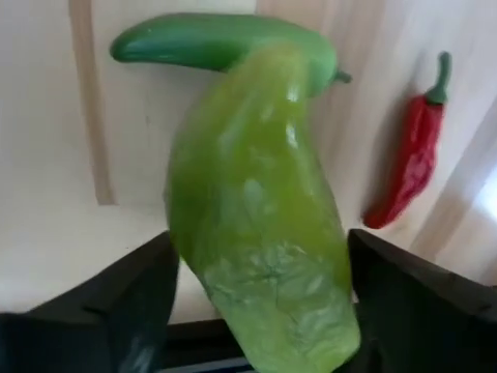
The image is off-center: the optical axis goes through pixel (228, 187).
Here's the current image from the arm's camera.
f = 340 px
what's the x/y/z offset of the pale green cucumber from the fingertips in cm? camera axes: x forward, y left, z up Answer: (-4.0, 0.5, 1.2)
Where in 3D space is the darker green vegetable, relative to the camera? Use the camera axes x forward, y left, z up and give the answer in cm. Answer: (7.6, 0.6, 3.4)
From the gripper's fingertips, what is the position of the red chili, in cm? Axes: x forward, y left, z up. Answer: (-0.1, -4.8, 2.9)
